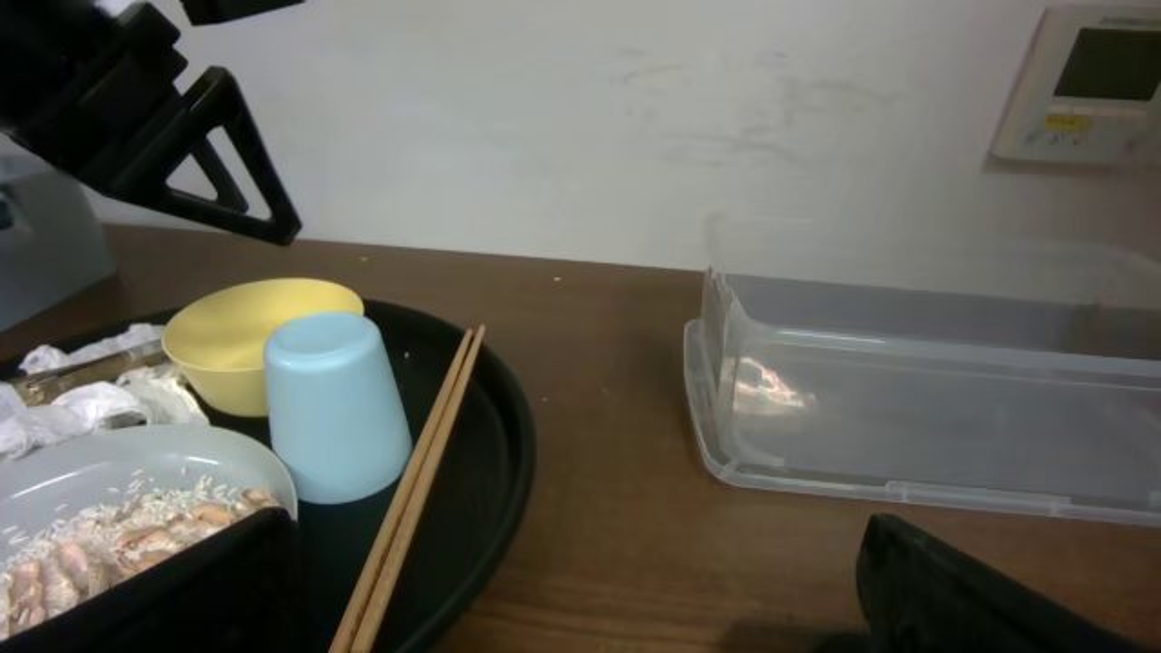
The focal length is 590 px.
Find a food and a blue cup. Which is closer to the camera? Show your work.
Food: at (95, 550), depth ~ 27.0 cm
Blue cup: at (340, 436), depth ~ 30.2 cm
Compare the depths: 27.0 < 30.2
Closer to the camera: food
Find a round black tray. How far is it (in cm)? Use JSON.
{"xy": [478, 499], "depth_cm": 32.5}
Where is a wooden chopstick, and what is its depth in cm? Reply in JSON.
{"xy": [356, 606], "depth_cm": 25.5}
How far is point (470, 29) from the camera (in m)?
0.527
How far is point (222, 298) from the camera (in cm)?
41.2
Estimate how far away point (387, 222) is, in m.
0.626
